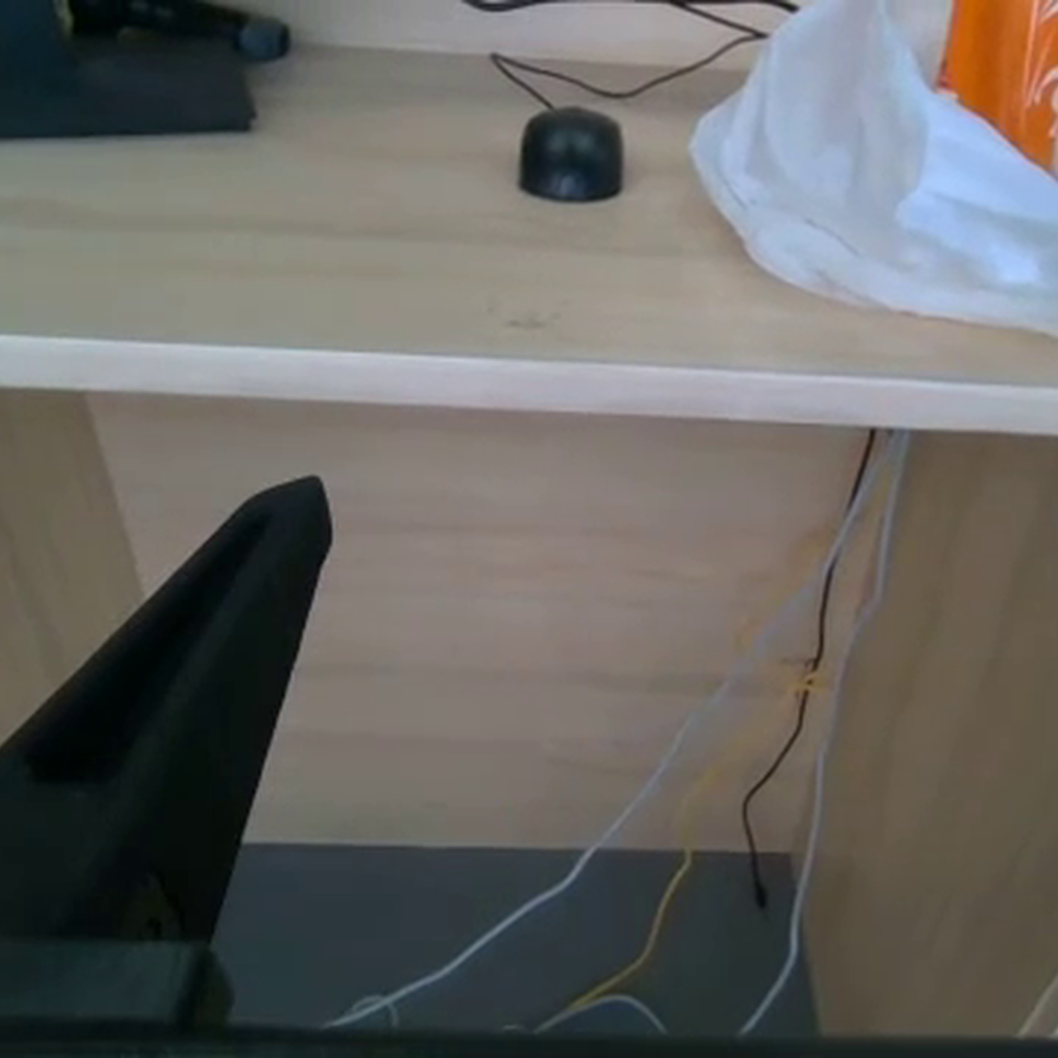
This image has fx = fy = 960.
For a person facing the camera, which one is on their left, the orange drink bottle at x=1018, y=72 or the black mouse? the orange drink bottle
To find the orange drink bottle at x=1018, y=72 in a copy of this photo rotated 180 degrees, should you look on the right or left? left
